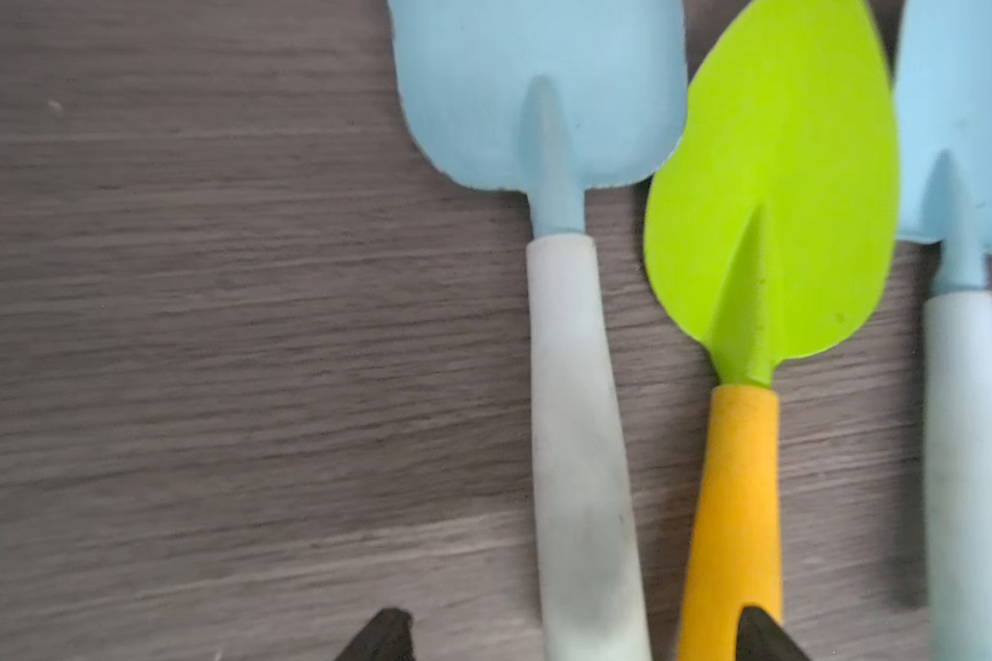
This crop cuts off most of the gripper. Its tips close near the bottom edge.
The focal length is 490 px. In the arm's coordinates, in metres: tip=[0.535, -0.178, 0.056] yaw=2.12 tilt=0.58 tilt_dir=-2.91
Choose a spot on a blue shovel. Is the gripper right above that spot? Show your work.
Blue shovel: pixel (540, 26)
Spot straight below the gripper: (547, 604)
Offset right in the picture: about -0.001 m
Offset up in the picture: about 0.128 m
Picture right, in the arm's axes = (cos(yaw), sin(yaw)) = (cos(2.12), sin(2.12)) = (-0.522, 0.853)
Picture up, in the arm's axes = (-sin(yaw), cos(yaw)) = (-0.853, -0.522)
Move = offset right * picture right + offset up * picture up = -0.001 * (-0.522, 0.853) + 0.128 * (-0.853, -0.522) = (-0.109, -0.068) m
Target = tip + move = (0.535, -0.178) + (-0.109, -0.068) = (0.426, -0.246) m
Length of the move = sqrt((-0.109)^2 + (-0.068)^2) = 0.128 m
Lined up (within 0.02 m)? 0.128 >= 0.02, so no
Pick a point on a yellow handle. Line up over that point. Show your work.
Yellow handle: pixel (736, 553)
Spot straight below the gripper: (547, 604)
Offset right in the picture: about 0.044 m
Offset up in the picture: about 0.009 m
Picture right, in the arm's axes = (cos(yaw), sin(yaw)) = (cos(2.12), sin(2.12)) = (-0.522, 0.853)
Picture up, in the arm's axes = (-sin(yaw), cos(yaw)) = (-0.853, -0.522)
Move = offset right * picture right + offset up * picture up = 0.044 * (-0.522, 0.853) + 0.009 * (-0.853, -0.522) = (-0.031, 0.033) m
Target = tip + move = (0.535, -0.178) + (-0.031, 0.033) = (0.504, -0.145) m
Length of the move = sqrt((-0.031)^2 + 0.033^2) = 0.045 m
Lined up before moving (within 0.02 m)? 0.045 >= 0.02, so no
